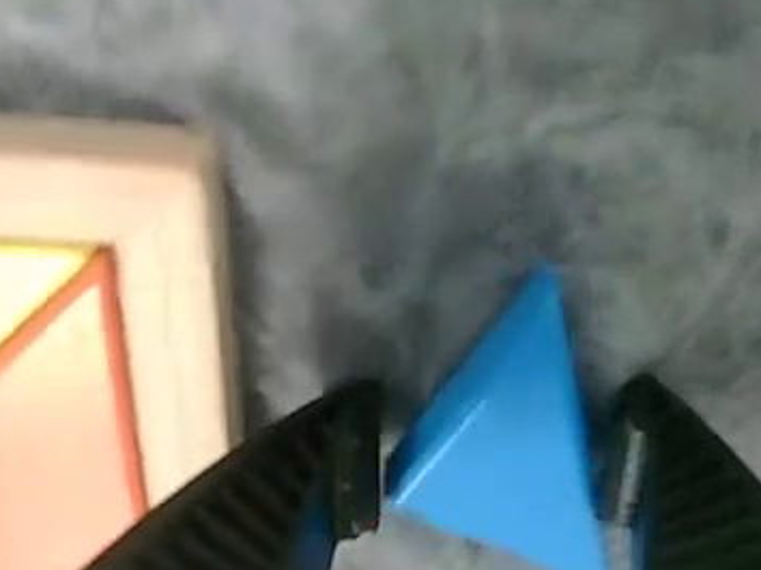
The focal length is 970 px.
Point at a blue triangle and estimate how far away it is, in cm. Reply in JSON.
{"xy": [501, 444], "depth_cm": 10.6}
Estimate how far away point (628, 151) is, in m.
0.092
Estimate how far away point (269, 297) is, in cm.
10.2
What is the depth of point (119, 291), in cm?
9.6
